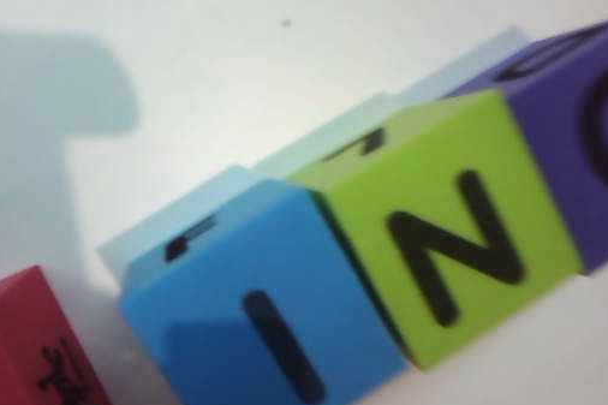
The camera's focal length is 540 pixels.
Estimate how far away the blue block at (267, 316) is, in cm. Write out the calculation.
True size ≈ 4.7 cm
Edges: (169, 383), (347, 262)
Size in pixels = √((347 − 169)² + (383 − 262)²) = 215 px
Depth = focal length × true size / size in pixels = 540 × 4.7 / 215 = 11.8 cm
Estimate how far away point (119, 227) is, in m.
0.163
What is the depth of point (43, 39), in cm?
15.5
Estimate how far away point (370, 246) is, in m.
0.124
